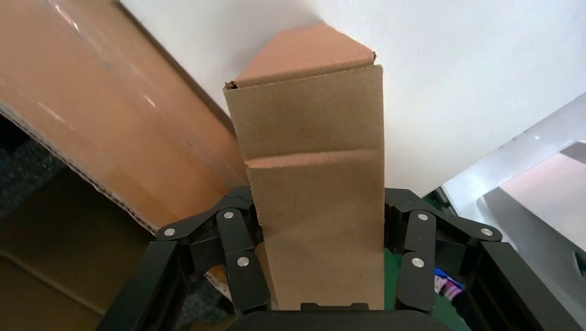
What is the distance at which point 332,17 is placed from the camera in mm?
183

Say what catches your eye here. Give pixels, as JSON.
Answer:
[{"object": "box", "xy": [310, 138]}]

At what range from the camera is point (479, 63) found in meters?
0.20
